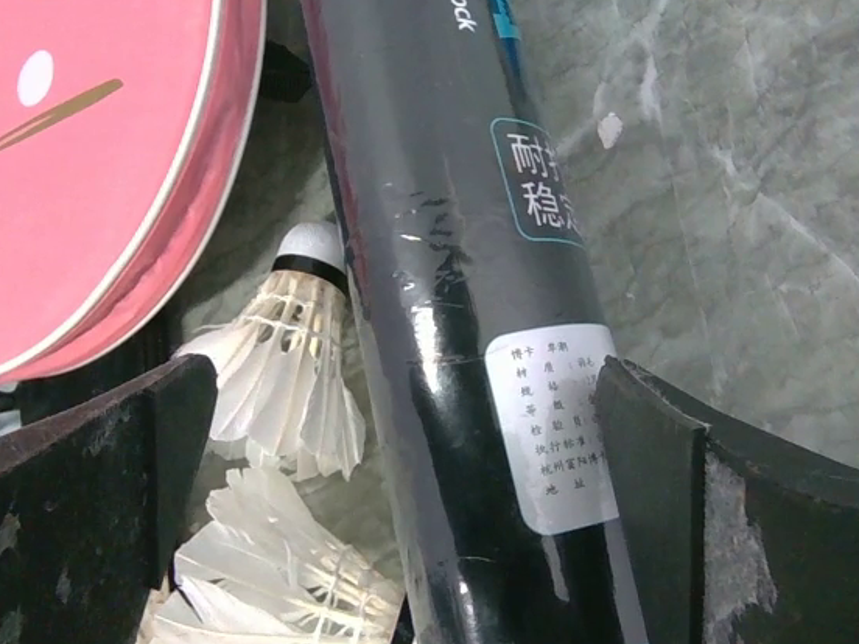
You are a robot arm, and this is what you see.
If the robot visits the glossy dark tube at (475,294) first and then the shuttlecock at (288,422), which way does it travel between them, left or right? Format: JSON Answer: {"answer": "left"}
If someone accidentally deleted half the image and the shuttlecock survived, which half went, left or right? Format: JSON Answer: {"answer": "right"}
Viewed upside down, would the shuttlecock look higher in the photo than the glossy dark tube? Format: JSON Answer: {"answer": "yes"}
